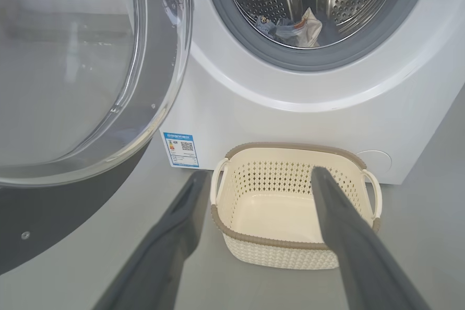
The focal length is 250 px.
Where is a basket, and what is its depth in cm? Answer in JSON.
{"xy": [264, 209], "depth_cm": 56.3}
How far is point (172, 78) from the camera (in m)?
0.260
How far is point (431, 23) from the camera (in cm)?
38.0
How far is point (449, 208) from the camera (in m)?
0.578
